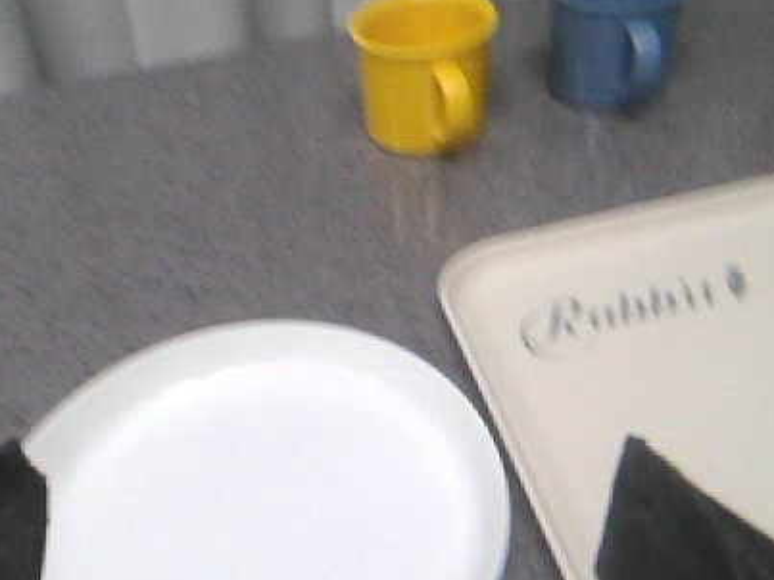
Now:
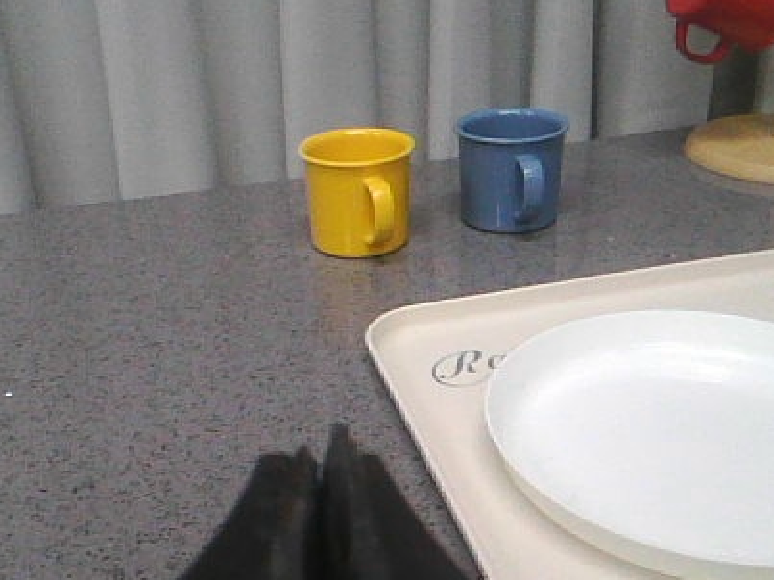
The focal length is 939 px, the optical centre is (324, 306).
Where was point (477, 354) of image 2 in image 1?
[575, 305]
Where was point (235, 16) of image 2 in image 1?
out of view
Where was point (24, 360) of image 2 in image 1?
[37, 317]
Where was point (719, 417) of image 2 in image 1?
out of view
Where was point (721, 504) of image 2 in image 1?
out of view
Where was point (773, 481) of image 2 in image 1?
out of view
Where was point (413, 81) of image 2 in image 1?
out of view
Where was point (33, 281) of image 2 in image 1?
[44, 195]
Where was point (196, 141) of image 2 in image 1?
out of view
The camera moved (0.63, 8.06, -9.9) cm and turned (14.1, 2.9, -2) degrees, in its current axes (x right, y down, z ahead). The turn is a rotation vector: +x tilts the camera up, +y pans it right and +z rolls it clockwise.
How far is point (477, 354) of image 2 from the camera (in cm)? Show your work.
In image 1: (575, 305)
Lens distortion: small
Without the rotation = (575, 305) rotated by (-14.1, -2.9, 2) degrees = (527, 548)
Shift in y = 548 − 354 = 194 px
Pixels from centre = 548 − 306 = 242 px
Depth = (focal length × move down − pixels from centre × move ahead) ÷ shift = (939 × 8.06 − 242 × (-9.9)) ÷ 194 = (7568.34 − (-2395.8)) ÷ 194 = 9964.14 ÷ 194 = 51.4 cm
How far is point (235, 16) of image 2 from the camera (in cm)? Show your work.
In image 1: out of view, so can't triangulate
Depth by eye ≈ 74.9 cm
